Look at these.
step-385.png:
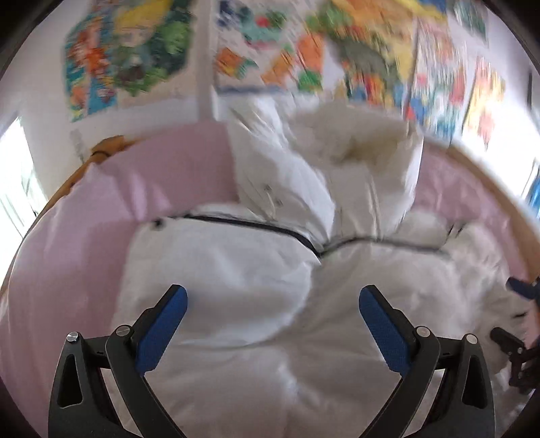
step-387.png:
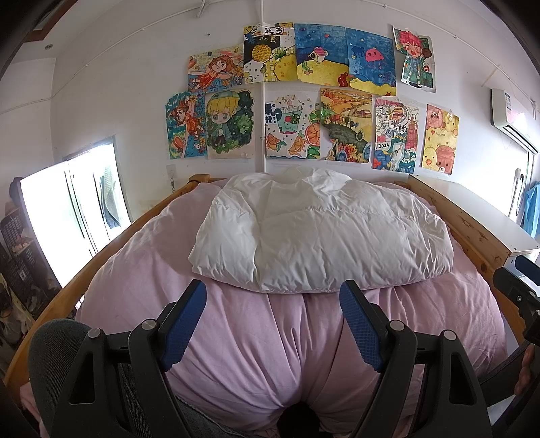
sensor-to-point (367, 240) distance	19 centimeters
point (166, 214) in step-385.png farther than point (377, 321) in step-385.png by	17 centimeters
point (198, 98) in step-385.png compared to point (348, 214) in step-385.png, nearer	point (348, 214) in step-385.png
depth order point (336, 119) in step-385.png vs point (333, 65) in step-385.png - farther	point (333, 65) in step-385.png
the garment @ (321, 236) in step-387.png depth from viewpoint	19 centimeters
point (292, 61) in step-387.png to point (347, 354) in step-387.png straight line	63 centimeters
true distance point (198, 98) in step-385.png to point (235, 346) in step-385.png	53 centimeters
